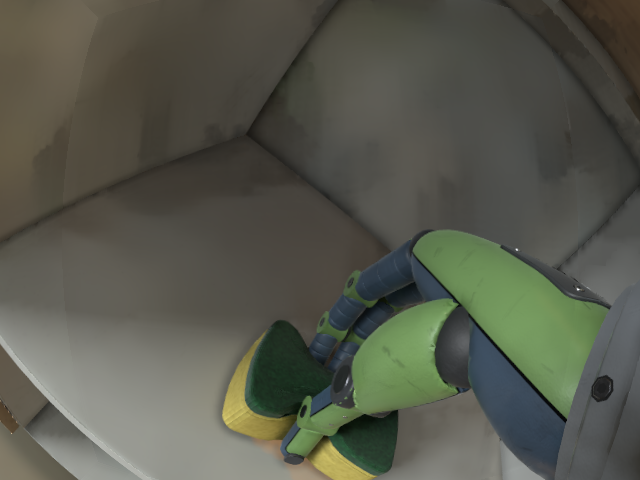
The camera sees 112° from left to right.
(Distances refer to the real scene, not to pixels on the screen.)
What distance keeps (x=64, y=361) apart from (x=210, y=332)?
8.8 cm

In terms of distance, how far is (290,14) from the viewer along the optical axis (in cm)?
24.9

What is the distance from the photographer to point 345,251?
346 millimetres

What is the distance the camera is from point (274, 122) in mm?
388

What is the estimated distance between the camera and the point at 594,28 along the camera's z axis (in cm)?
17.9

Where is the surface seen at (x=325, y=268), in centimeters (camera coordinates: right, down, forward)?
(0.5, 2.6, 30.2)

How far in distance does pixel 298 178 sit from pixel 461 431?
33.5 centimetres

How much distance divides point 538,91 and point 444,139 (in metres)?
0.131

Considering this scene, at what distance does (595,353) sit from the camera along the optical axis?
39 millimetres

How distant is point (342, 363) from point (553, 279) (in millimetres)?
87

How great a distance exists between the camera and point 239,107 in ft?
1.055

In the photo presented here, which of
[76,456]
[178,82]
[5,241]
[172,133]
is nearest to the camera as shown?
[5,241]

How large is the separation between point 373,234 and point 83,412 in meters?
0.368

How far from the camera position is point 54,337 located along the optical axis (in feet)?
0.388

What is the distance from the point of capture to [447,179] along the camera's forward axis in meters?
0.363

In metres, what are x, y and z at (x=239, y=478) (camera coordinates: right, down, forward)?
(-0.040, 0.117, 0.129)

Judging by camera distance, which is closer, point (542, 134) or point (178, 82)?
point (178, 82)

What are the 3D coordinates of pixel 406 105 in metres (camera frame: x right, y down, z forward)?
(0.097, -0.151, 0.340)

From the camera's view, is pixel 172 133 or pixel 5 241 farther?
pixel 172 133

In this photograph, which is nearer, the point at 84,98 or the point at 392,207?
the point at 84,98

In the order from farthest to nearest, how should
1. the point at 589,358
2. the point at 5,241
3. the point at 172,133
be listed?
the point at 172,133 > the point at 5,241 > the point at 589,358

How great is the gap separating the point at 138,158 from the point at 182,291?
11.1 centimetres

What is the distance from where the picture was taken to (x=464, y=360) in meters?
0.069
